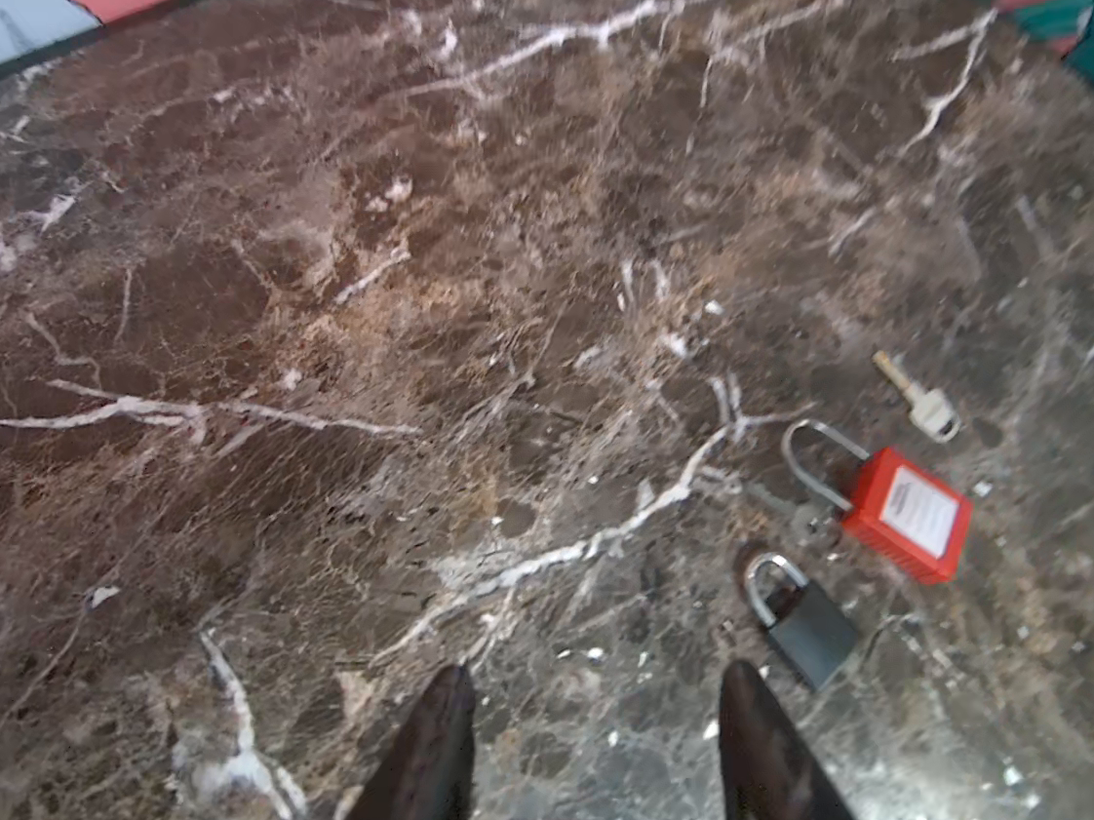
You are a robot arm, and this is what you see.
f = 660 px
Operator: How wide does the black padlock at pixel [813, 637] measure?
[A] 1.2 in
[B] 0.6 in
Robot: [A] 1.2 in
